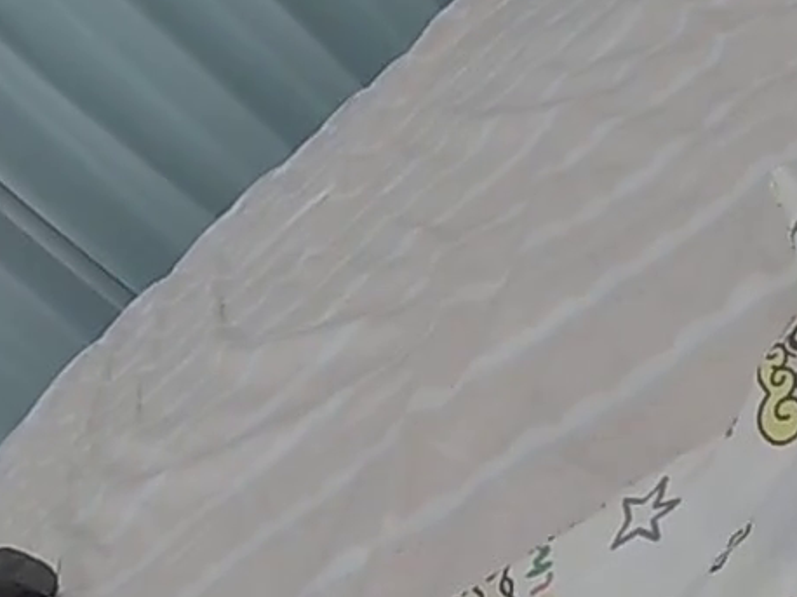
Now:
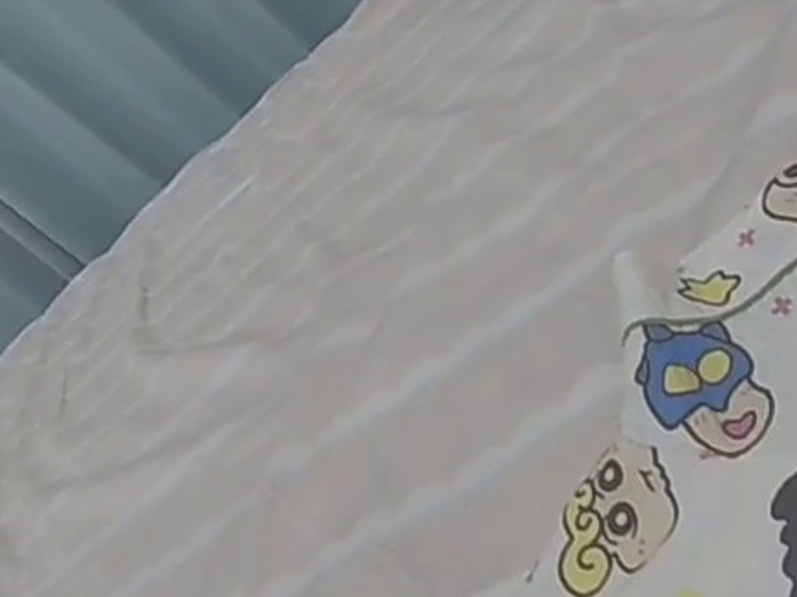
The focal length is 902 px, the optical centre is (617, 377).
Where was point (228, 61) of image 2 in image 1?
[281, 96]
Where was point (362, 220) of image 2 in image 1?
[468, 202]
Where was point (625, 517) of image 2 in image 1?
out of view
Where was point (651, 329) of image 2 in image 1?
out of view
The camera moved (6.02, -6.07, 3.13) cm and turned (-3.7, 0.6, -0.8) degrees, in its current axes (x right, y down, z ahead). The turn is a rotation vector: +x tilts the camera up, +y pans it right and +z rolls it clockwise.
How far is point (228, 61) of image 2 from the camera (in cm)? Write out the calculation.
Match in image 1: (281, 96)
Lens distortion: too large to triangulate
Depth ≈ 135.1 cm
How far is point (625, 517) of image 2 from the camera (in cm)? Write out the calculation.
Match in image 1: out of view, so can't triangulate
Depth ≈ 25.9 cm
